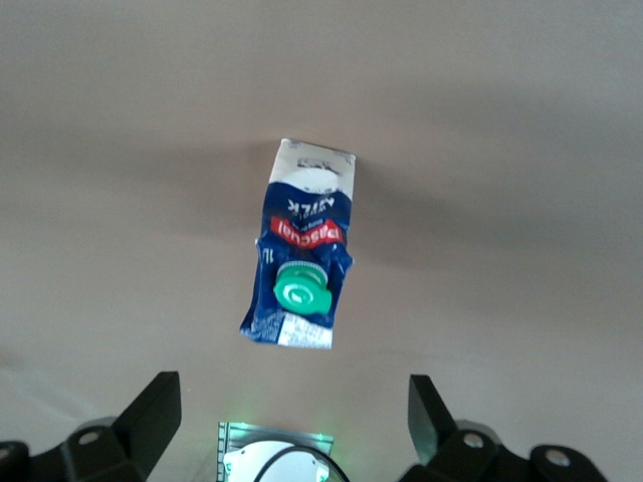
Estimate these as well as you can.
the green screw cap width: 3.0 cm.
